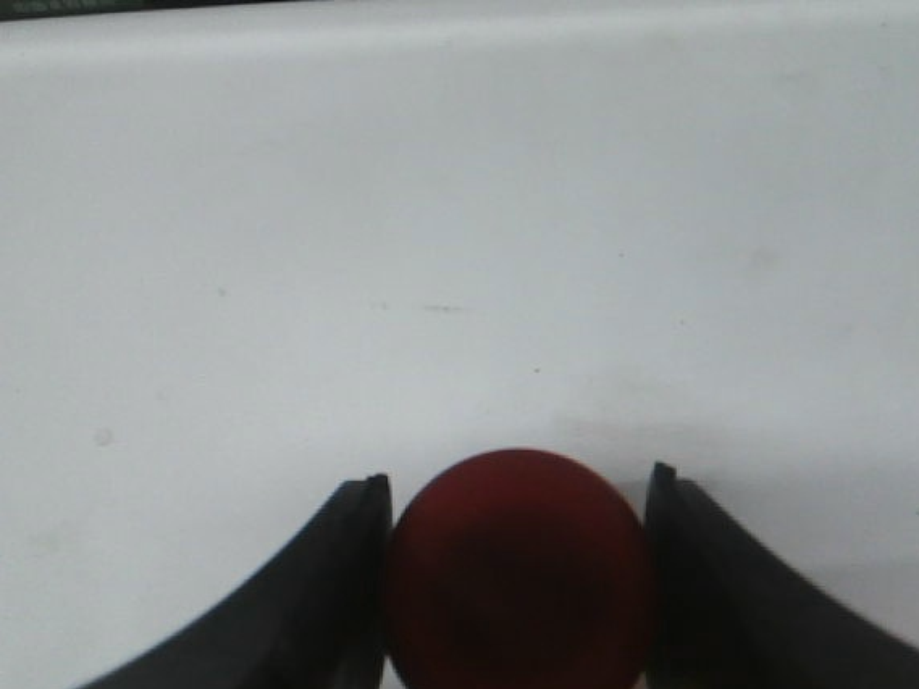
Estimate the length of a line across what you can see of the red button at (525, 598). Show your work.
Real size ≈ 3.3 cm
Opposite edges: (383, 598), (653, 598)
Size in pixels = 653 - 383 = 270 px
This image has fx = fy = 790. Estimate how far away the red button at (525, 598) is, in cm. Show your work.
Depth = focal length · real size / size in pixels = 790 · 3.3 / 270 = 9.7 cm
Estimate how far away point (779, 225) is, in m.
0.190
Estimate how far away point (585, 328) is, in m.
0.183
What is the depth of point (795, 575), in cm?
8.6
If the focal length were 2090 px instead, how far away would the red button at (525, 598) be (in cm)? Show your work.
Depth = focal length · real size / size in pixels = 2090 · 3.3 / 270 = 25.5 cm
